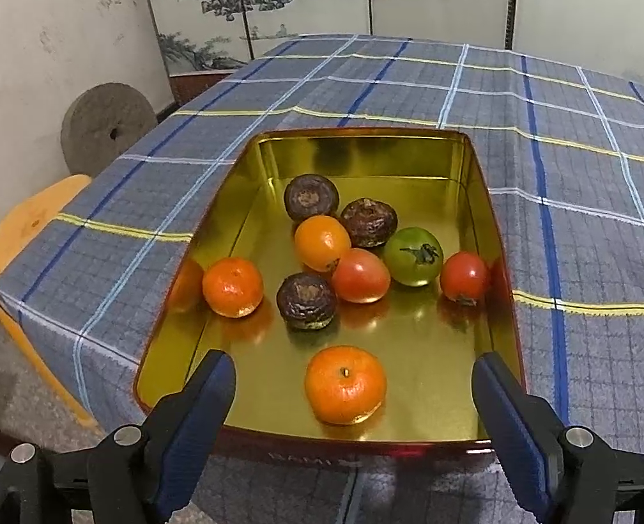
[request] Which of the gold metal tin seen at (370,151) and the orange stool seen at (31,228) is the camera farther from?
[reply] The more distant is the orange stool.
[request] Checking: how far is the spot at (304,84) from my camera right now?
[reply] Looks like 0.495 meters.
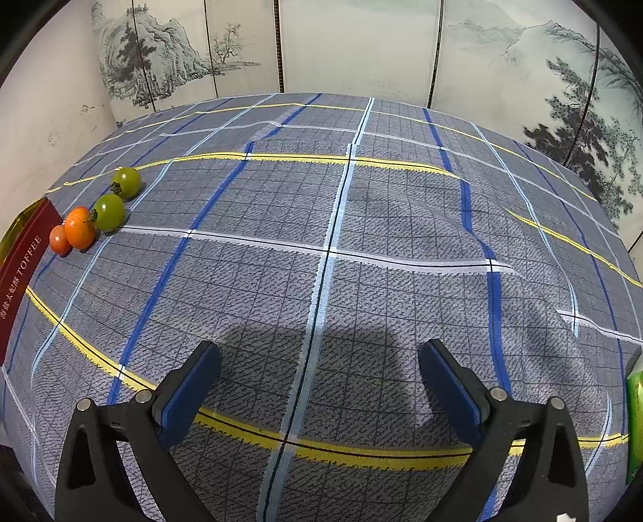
[request] Which of the spot at (459,408) and the spot at (332,158) is the camera farther from?
[reply] The more distant is the spot at (332,158).
[request] Checking: how far is the spot at (116,257) from my camera right now?
[reply] Looks like 0.152 meters.
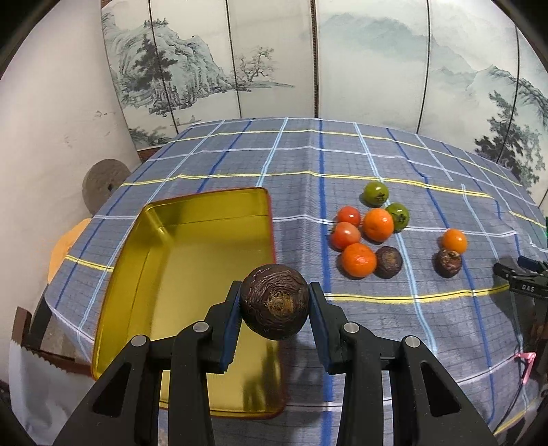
[request] Which of the spot at (123,321) and the dark brown wrinkled fruit seen at (274,302) is the camera farther from?
[reply] The more distant is the spot at (123,321).
[request] Checking: how far is the open gold tin seen at (192,274) from my camera right now?
[reply] Looks like 0.229 meters.
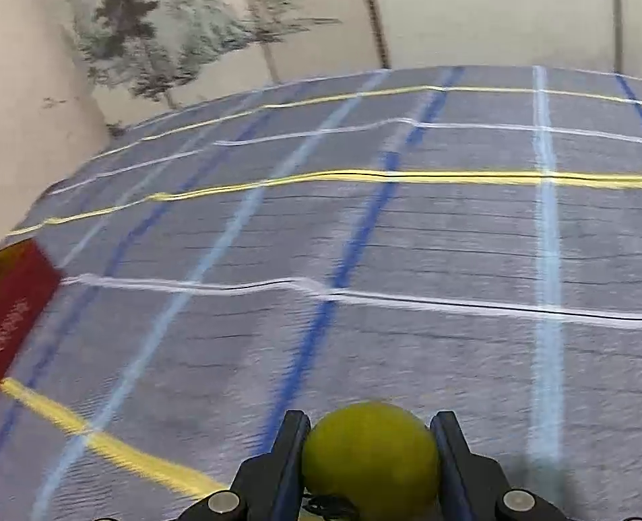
[request] Which of the spot at (477,127) and the yellow-green fruit seen at (371,463) is the camera farther from?
[reply] The more distant is the spot at (477,127).
[request] Checking: how far is the spot at (623,181) from my camera right now?
[reply] Looks like 0.205 meters.
